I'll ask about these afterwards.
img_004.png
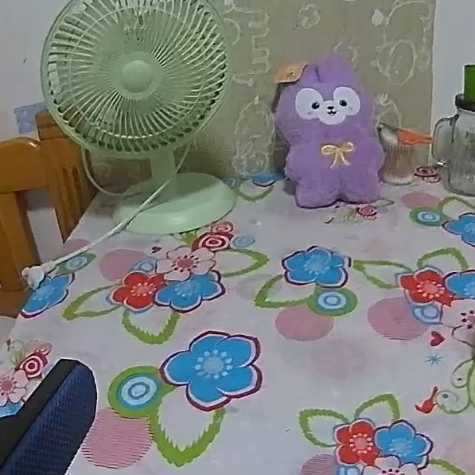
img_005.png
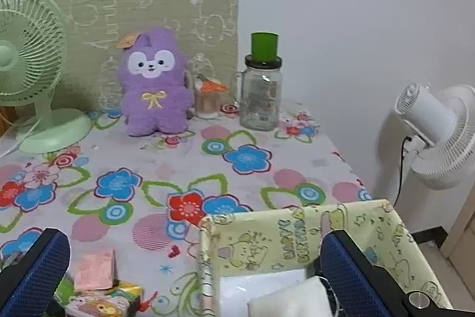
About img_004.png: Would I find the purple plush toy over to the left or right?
Right
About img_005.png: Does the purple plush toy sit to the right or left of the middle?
Left
